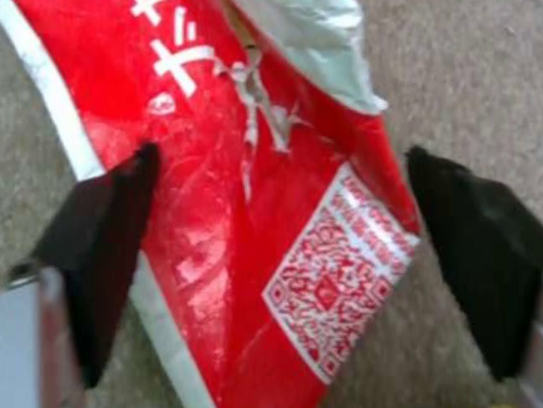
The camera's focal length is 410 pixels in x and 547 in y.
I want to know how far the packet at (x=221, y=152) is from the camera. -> The packet at (x=221, y=152) lies at roughly 5.0 inches from the camera.
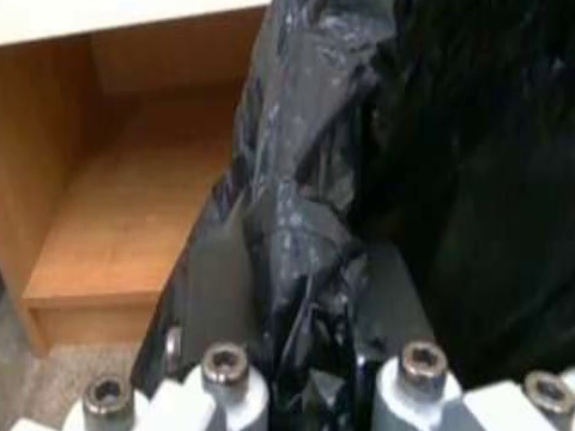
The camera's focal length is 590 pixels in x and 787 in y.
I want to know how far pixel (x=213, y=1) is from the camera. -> Pixel (x=213, y=1) lies at roughly 16.1 inches from the camera.
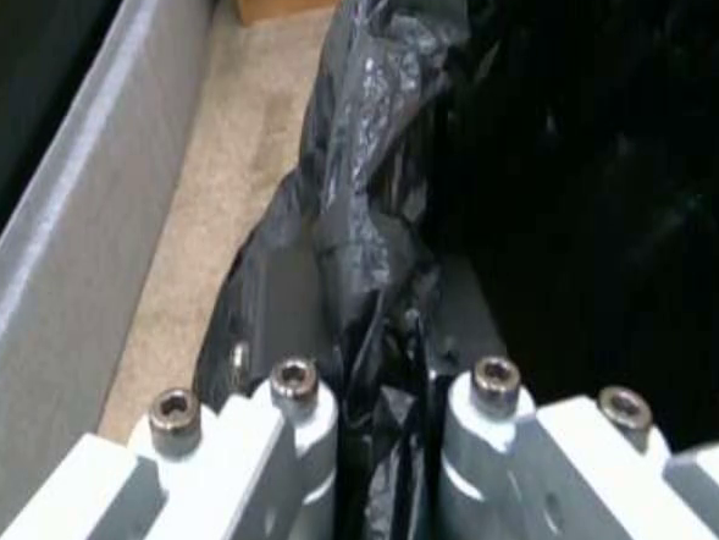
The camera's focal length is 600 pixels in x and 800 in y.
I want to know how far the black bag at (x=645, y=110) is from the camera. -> The black bag at (x=645, y=110) lies at roughly 7.4 inches from the camera.
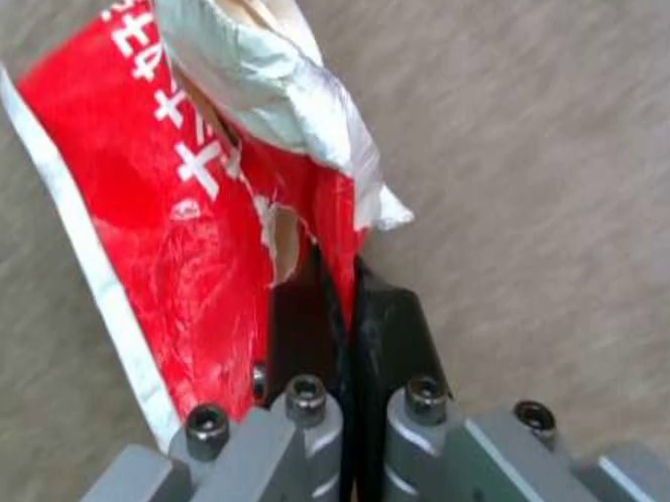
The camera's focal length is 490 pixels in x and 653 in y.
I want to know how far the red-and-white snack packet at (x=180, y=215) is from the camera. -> The red-and-white snack packet at (x=180, y=215) lies at roughly 6.1 inches from the camera.
